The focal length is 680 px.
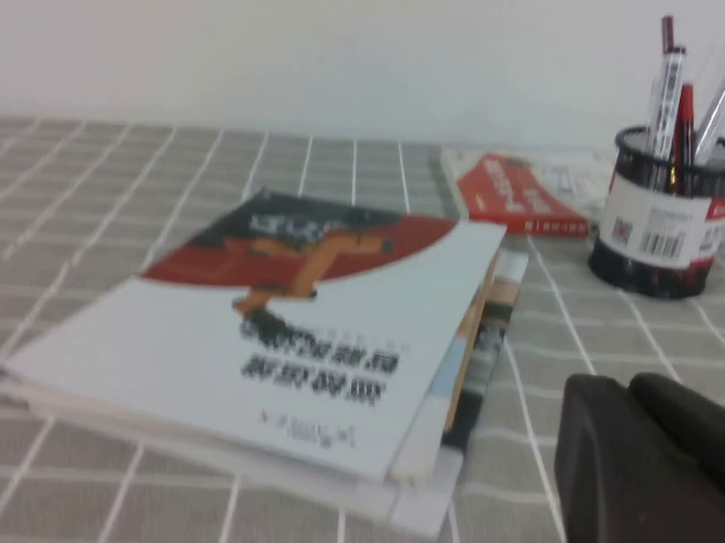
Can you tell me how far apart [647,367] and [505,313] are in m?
0.088

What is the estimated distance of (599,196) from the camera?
59.6 centimetres

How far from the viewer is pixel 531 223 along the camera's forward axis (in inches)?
21.82

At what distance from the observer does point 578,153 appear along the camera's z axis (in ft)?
2.289

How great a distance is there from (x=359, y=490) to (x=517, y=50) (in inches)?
21.37

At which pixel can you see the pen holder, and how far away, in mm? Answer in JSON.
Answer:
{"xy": [658, 226], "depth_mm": 456}

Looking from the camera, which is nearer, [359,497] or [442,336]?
[359,497]

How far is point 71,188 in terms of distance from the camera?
595 mm

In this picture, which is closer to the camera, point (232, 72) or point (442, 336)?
point (442, 336)

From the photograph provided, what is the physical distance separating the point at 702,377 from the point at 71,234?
0.440 meters

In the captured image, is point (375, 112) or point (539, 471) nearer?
point (539, 471)

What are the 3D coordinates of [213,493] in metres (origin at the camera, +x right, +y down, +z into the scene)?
(-0.063, 0.095, 0.307)

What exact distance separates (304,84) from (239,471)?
506mm

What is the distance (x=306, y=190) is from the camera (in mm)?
616

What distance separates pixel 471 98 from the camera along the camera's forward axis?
2.401ft

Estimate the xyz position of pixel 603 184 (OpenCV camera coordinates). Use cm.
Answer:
(22.3, -8.7, 62.2)

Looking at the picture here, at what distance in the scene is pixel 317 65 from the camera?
71.7 cm

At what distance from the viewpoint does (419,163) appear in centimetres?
69.3
